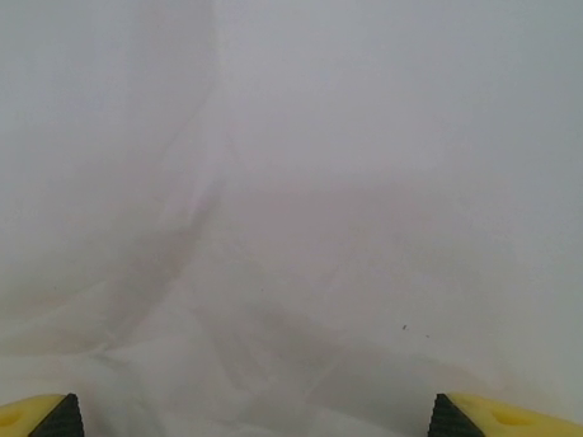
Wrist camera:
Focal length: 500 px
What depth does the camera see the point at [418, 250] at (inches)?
Somewhere near 4.0 inches.
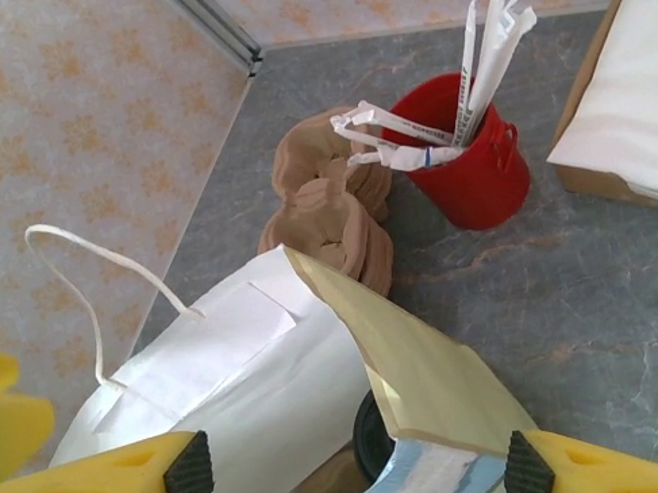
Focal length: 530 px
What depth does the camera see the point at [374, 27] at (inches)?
Somewhere near 28.1 inches.
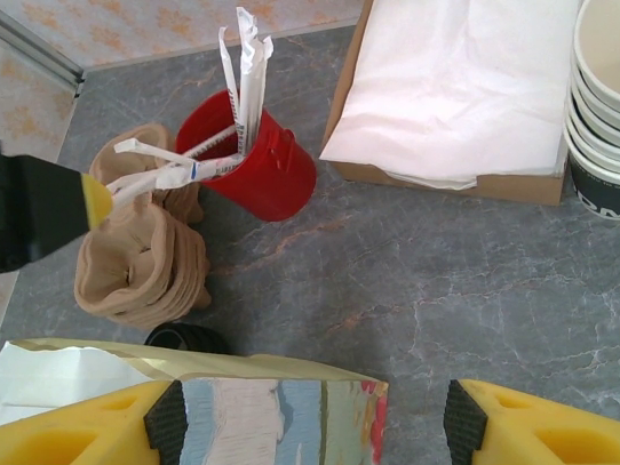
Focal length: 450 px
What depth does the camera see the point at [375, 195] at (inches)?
Somewhere near 17.6 inches.
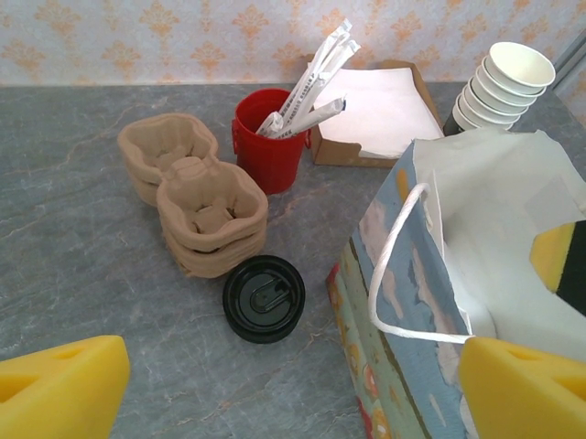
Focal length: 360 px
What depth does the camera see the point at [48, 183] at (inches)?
Somewhere near 19.3 inches.
